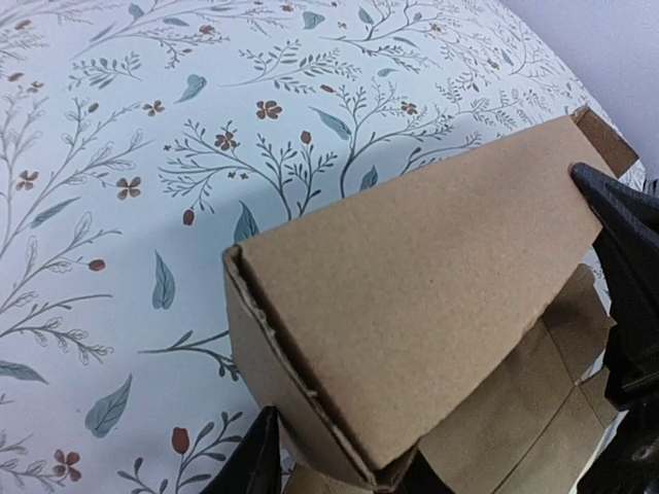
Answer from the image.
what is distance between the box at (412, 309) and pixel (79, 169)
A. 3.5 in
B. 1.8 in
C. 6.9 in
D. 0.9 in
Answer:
C
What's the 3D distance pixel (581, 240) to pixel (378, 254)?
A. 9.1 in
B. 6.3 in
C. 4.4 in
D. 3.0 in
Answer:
D
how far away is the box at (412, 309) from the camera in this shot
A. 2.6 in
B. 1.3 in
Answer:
A
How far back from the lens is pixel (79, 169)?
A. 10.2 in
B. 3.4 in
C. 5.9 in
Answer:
C
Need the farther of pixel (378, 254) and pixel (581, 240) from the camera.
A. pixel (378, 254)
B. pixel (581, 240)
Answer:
B
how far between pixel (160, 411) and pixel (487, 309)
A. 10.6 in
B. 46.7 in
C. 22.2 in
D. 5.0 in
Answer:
D
